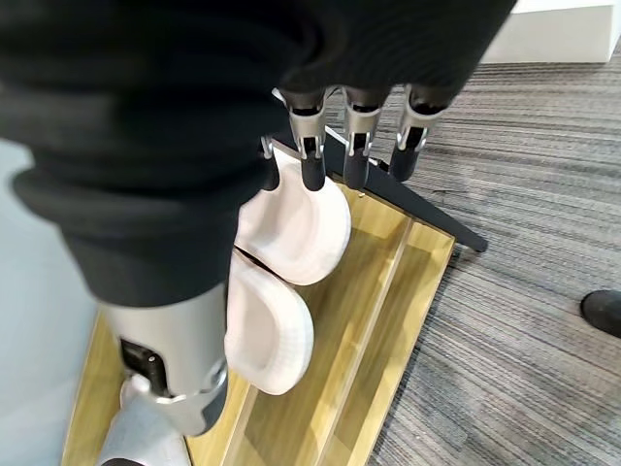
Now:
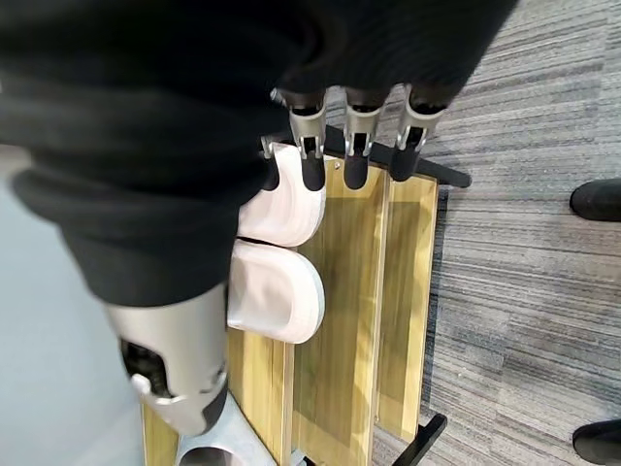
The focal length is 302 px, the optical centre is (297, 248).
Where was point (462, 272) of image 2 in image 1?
[451, 335]
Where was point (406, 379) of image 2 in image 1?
[362, 427]
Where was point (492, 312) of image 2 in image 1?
[469, 385]
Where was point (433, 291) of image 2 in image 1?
[417, 344]
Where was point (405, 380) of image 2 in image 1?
[361, 427]
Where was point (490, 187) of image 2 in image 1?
[504, 260]
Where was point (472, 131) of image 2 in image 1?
[503, 198]
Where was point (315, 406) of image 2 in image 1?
[263, 432]
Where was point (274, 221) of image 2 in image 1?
[281, 243]
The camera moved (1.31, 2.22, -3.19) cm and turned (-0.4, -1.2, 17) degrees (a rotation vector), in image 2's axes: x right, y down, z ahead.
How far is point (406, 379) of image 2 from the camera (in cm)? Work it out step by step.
Match in image 1: (362, 427)
Lens distortion: small
Without the rotation = (362, 427) rotated by (0.4, 1.2, -17) degrees = (418, 398)
Shift in y = 398 − 379 = 19 px
Pixels from centre = 398 − 248 = 150 px
Depth = (focal length × move down − pixels from centre × move ahead) ÷ shift = (302 × 2.22 − 150 × (-3.19)) ÷ 19 = (670.44 − (-478.5)) ÷ 19 = 1148.94 ÷ 19 = 60.5 cm
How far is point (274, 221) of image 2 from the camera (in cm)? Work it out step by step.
Match in image 1: (281, 243)
Lens distortion: small
Without the rotation = (281, 243) rotated by (0.4, 1.2, -17) degrees = (286, 245)
Shift in y = 245 − 221 = 24 px
Pixels from centre = 245 − 248 = -3 px
Depth = (focal length × move down − pixels from centre × move ahead) ÷ shift = (302 × 2.22 − (-3) × (-3.19)) ÷ 24 = (670.44 − 9.57) ÷ 24 = 660.87 ÷ 24 = 27.5 cm
